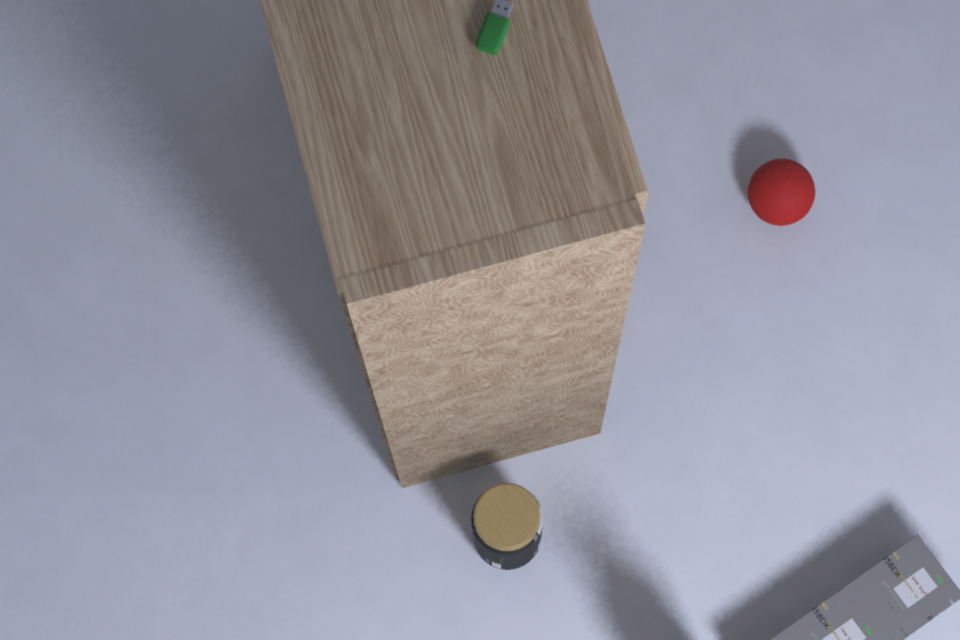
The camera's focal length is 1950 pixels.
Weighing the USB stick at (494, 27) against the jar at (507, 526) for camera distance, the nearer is the USB stick.
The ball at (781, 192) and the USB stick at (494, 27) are 0.7 meters apart.
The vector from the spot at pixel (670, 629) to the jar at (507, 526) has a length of 0.2 meters.
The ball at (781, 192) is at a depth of 1.9 meters.
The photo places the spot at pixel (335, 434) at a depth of 1.9 meters.
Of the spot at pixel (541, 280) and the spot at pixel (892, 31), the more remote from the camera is the spot at pixel (892, 31).
